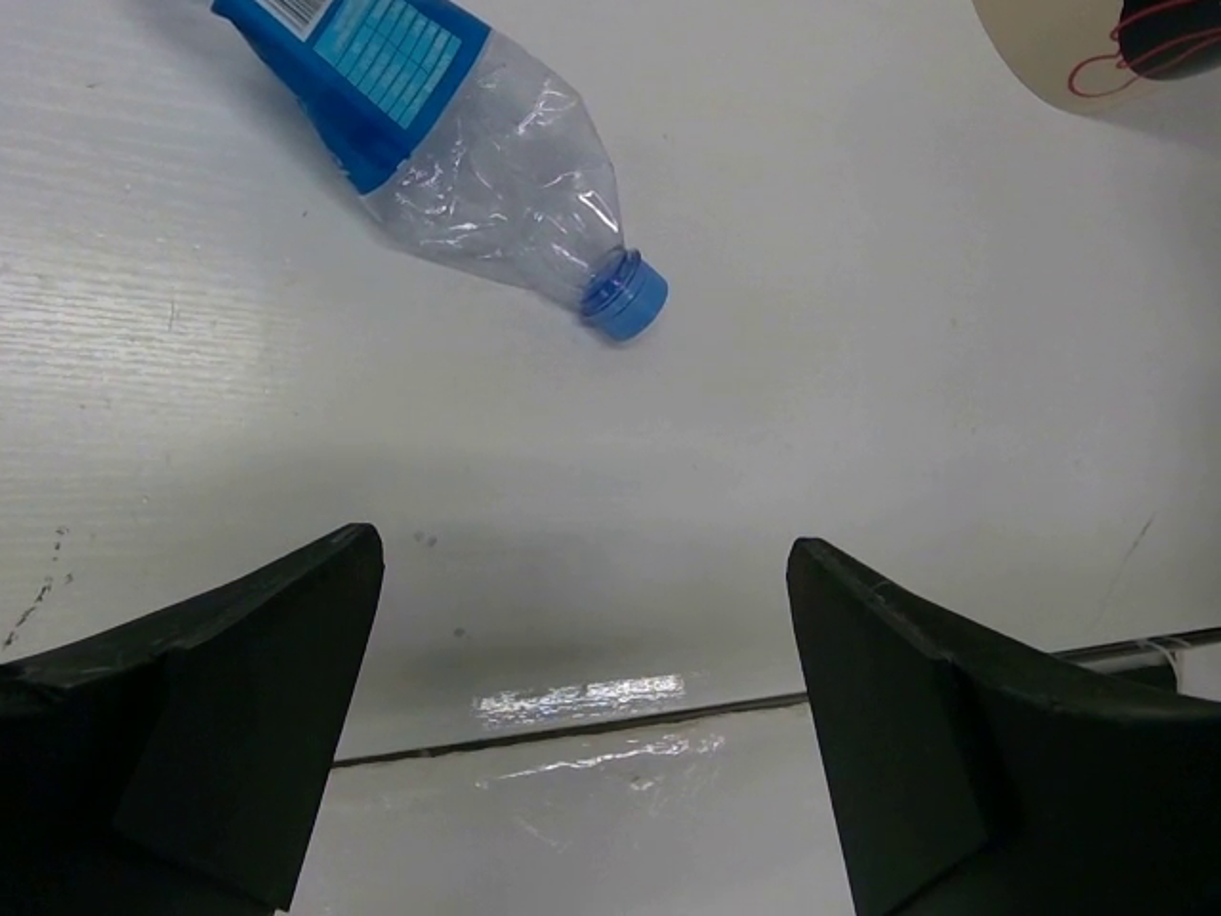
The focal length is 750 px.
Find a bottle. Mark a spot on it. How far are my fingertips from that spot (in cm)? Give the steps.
Where the fingertips would meet: at (580, 549), depth: about 14.9 cm
Bottle: at (468, 147), depth: about 24.5 cm
Ahead = object depth - fingertip depth = 24.5 - 14.9 = 9.6 cm
Right of the fingertips: about -4.1 cm
Down from the fingertips: about -12.1 cm
Straight-line distance = sqrt(ahead^2 + right^2 + down^2) = sqrt(9.6^2 + (-4.1)^2 + (-12.1)^2) = 16.0 cm
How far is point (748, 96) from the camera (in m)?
0.345
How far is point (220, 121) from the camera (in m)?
0.250
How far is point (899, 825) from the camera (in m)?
0.093
